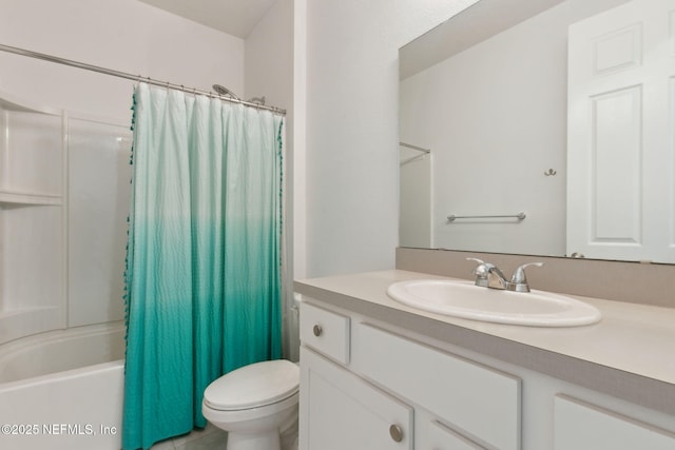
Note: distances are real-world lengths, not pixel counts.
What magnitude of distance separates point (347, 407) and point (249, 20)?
2.68m

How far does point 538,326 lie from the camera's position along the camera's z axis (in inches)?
20.9

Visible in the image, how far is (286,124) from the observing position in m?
1.90

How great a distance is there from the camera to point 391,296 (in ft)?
2.46

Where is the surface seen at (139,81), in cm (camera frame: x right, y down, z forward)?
(-93, -67, 143)

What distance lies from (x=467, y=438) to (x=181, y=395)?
1.40m

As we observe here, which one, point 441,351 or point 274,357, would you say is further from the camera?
point 274,357

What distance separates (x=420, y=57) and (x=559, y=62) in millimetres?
521

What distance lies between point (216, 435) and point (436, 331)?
148cm

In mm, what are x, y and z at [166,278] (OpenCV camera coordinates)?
(-799, 251, 1414)

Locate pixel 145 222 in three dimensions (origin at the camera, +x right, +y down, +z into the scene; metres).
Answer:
(-0.86, -0.01, 1.36)

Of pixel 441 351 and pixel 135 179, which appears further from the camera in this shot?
pixel 135 179

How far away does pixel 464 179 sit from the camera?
3.68ft

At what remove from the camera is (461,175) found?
1.13 metres

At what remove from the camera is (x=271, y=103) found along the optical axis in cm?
214

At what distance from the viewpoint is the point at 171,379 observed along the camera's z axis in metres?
1.42

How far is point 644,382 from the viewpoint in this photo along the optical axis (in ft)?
1.17

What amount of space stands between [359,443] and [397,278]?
1.64 feet

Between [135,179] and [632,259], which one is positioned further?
[135,179]

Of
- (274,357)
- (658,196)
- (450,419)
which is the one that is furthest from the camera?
(274,357)

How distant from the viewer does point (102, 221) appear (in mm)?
2023

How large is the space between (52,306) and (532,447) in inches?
96.5

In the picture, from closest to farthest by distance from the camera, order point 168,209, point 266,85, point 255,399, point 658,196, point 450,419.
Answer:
1. point 450,419
2. point 658,196
3. point 255,399
4. point 168,209
5. point 266,85
